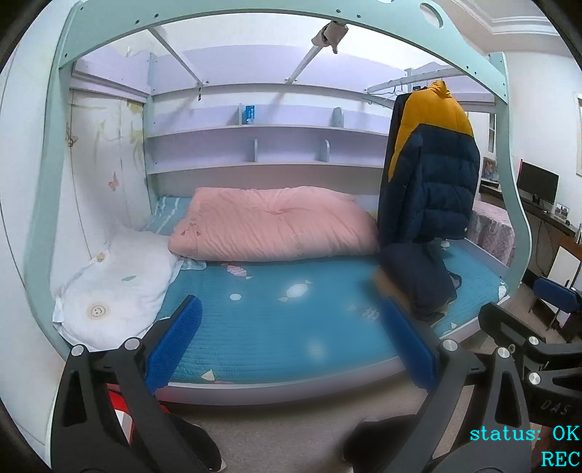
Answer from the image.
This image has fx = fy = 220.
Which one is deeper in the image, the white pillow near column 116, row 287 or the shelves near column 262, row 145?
The shelves
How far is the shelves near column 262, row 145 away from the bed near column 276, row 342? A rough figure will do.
1.14m
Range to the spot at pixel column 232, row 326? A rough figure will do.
0.64m
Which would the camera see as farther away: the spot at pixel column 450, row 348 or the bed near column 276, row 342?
The bed near column 276, row 342
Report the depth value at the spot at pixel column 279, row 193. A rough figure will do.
1.19m
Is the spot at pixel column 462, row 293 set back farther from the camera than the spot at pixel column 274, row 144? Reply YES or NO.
NO
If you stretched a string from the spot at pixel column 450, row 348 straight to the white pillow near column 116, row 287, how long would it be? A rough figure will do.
0.87m
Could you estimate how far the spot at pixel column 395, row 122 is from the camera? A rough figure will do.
0.81m
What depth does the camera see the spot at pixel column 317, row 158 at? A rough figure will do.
1.41m
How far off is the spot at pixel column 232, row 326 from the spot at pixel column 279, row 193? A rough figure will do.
0.76m
